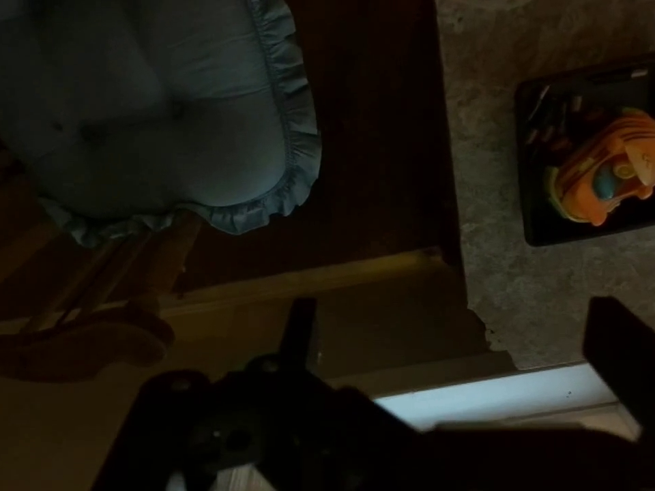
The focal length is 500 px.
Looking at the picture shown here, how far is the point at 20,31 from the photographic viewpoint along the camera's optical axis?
63.8 cm

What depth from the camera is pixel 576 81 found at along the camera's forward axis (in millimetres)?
479

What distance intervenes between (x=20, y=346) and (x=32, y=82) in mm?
348

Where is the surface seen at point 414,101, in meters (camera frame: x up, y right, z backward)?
(0.312, 0.190, -1.078)

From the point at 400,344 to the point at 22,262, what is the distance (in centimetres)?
59.3

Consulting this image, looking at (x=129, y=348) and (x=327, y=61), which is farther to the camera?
(x=327, y=61)

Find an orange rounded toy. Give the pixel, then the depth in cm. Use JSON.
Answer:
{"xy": [613, 164], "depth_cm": 46.4}

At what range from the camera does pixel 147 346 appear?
1.604ft

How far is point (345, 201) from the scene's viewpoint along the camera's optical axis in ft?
3.900

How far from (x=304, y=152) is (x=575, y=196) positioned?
0.327 m

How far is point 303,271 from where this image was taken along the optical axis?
127.7cm

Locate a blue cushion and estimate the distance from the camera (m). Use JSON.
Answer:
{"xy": [173, 110], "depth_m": 0.647}

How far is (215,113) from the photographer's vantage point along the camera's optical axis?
2.041 feet

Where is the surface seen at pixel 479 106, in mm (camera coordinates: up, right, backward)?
(142, 155, -502)

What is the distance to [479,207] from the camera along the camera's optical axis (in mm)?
550

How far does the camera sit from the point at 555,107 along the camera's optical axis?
1.599 ft

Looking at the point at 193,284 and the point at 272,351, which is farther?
the point at 193,284

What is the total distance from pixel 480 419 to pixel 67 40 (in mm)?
767

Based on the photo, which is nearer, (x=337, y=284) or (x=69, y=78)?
(x=69, y=78)
